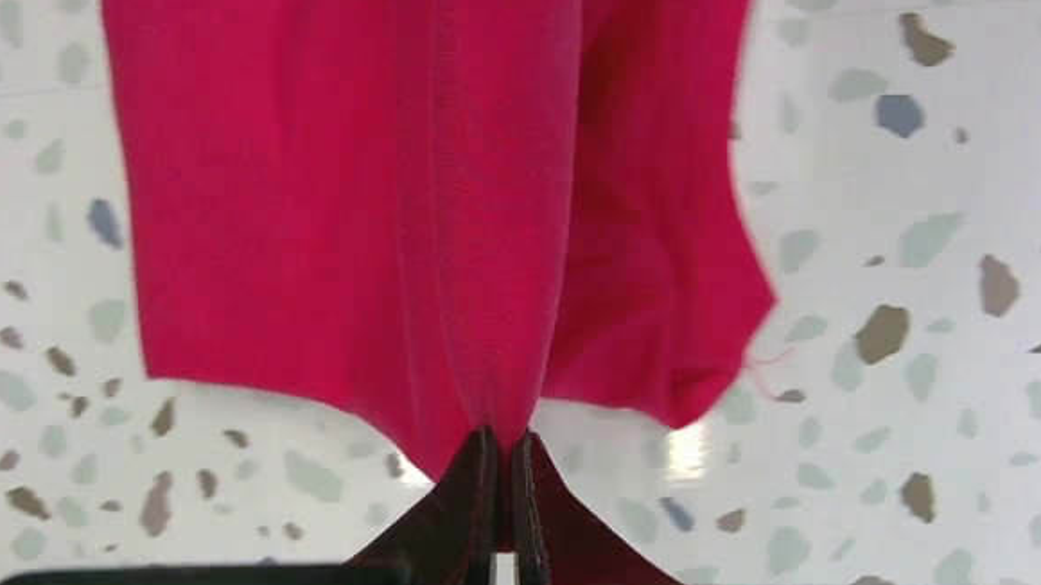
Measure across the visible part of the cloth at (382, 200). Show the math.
Real size ≈ 21.3 cm
Edge pixels: (131, 200), (733, 200)
Size in the image = 733 - 131 = 602 px
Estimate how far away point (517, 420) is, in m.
0.146
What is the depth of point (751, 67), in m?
0.224
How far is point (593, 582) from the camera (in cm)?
7.5
